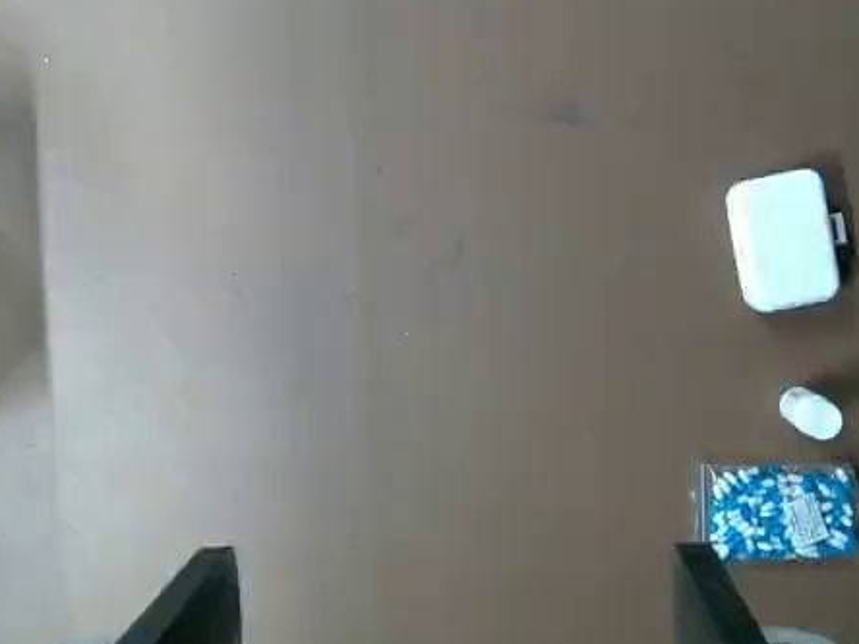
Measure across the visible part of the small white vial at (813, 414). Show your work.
True size ≈ 5.6 cm
Endpoints: (782, 394), (838, 431)
Apparent size = √((838 - 782)² + (431 - 394)²) = 67 px
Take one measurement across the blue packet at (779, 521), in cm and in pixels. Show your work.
True size ≈ 8.4 cm
Endpoints: (779, 465), (779, 561)
Apparent size = 561 - 465 = 96 px
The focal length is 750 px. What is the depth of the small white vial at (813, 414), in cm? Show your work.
Distance = focal length × true size / apparent size = 750 × 5.6 / 67 = 62.7 cm
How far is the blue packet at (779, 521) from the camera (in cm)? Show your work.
Distance = focal length × true size / apparent size = 750 × 8.4 / 96 = 65.6 cm
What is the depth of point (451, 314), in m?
0.644
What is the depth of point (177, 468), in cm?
65.8
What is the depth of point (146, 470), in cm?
65.9
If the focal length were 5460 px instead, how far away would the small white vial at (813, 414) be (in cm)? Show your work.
Distance = focal length × true size / apparent size = 5460 × 5.6 / 67 = 456.4 cm
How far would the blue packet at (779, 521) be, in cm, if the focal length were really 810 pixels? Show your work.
Distance = focal length × true size / apparent size = 810 × 8.4 / 96 = 70.9 cm
